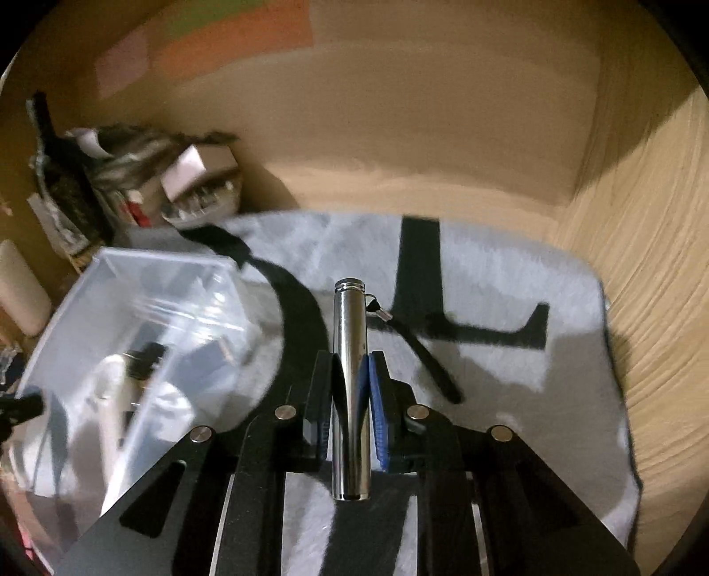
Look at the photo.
### Is the spot at column 324, row 472 less than 0.09m away from where the picture was taken?
(A) Yes
(B) No
(B)

### Tell me how far into the scene the silver metal cylinder at column 350, row 355 sits, measured from the camera.
(A) 0.114m
(B) 0.065m
(C) 0.037m
(D) 0.021m
(A)

### nearer the camera? the bin at column 133, row 319 or the spot at column 379, row 365
(A) the bin at column 133, row 319
(B) the spot at column 379, row 365
(B)

### Does the camera see the spot at column 543, row 280 from a shorter distance than the spot at column 187, row 417?
(A) No
(B) Yes
(A)

### How far from the camera would you say the spot at column 538, row 283 is?
(A) 0.150m
(B) 0.106m
(C) 0.212m
(C)

